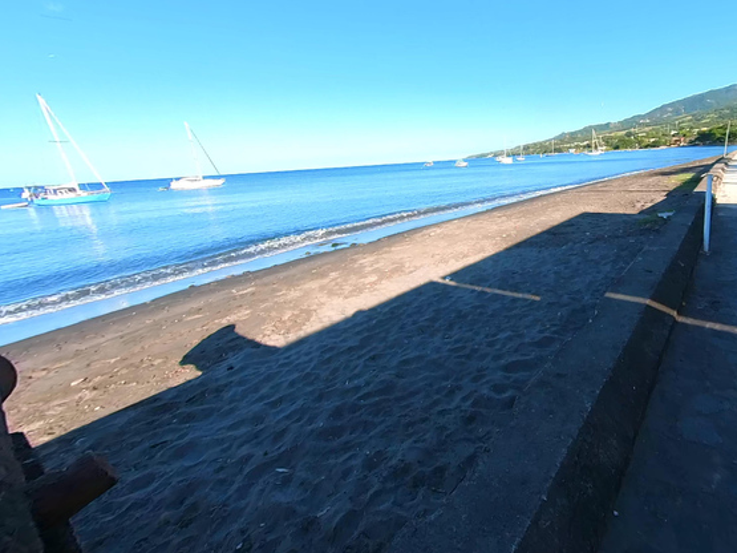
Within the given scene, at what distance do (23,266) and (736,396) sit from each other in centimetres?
1977

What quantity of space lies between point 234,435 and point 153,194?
72.6 metres

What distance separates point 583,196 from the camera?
69.1 ft

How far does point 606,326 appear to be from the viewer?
10.1 feet

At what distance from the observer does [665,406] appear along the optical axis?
2.81 meters

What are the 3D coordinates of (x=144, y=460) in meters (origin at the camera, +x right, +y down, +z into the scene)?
(-2.07, 1.67, 3.28)

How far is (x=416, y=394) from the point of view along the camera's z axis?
382 cm

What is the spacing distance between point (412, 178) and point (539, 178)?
82.2 ft

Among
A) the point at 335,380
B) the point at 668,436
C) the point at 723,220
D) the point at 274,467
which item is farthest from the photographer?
the point at 723,220

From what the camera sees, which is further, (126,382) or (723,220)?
(723,220)

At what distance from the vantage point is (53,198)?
47769 millimetres

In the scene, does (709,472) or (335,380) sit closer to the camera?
(709,472)

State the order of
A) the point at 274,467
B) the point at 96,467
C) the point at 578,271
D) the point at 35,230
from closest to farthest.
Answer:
the point at 96,467, the point at 274,467, the point at 578,271, the point at 35,230

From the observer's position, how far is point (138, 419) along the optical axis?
396 cm

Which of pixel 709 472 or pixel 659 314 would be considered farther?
pixel 659 314

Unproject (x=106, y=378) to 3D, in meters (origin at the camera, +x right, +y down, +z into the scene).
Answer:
(-3.84, 1.47, 5.09)

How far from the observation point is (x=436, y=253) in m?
10.6

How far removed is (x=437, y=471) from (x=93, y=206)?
56.6m

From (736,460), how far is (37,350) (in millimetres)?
9130

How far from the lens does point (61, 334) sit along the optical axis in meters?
7.08

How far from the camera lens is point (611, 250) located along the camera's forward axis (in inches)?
342

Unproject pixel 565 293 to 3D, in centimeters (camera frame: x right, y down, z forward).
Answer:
(288, 21, 620)

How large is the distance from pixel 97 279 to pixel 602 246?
47.8 ft
